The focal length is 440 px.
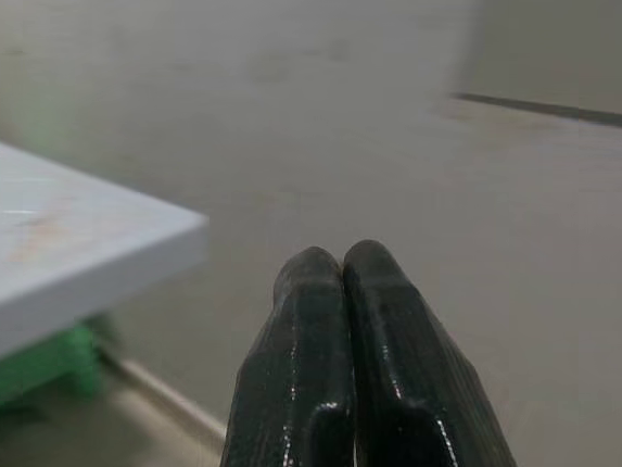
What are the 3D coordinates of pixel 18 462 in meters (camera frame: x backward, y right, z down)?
(-0.843, -0.579, 0.453)

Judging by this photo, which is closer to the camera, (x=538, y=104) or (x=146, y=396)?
(x=538, y=104)

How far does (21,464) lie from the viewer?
0.839 metres

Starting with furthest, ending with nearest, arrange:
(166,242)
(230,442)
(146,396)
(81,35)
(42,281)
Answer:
1. (146,396)
2. (81,35)
3. (166,242)
4. (42,281)
5. (230,442)

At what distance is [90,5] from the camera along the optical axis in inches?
31.06

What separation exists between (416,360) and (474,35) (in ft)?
1.440

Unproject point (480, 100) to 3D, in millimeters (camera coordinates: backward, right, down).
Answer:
(-432, 166, -131)

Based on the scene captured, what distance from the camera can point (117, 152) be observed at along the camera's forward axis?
2.754 feet

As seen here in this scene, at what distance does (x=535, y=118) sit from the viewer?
16.11 inches

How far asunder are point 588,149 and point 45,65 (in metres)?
0.960

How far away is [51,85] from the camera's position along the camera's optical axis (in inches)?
34.60

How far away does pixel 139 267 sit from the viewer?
1.172ft

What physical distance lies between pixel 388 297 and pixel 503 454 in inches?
1.05

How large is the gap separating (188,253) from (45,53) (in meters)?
0.737

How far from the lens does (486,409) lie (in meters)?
0.060

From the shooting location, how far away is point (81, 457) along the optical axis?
0.864 meters

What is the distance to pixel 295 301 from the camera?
72mm

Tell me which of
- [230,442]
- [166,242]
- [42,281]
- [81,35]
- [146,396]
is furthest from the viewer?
[146,396]

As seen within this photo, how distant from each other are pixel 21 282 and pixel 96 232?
0.082 m

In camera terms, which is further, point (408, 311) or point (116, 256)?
point (116, 256)

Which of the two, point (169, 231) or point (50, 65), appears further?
point (50, 65)

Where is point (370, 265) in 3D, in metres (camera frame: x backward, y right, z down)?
(-0.083, 0.011, 0.006)

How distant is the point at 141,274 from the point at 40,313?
0.259ft
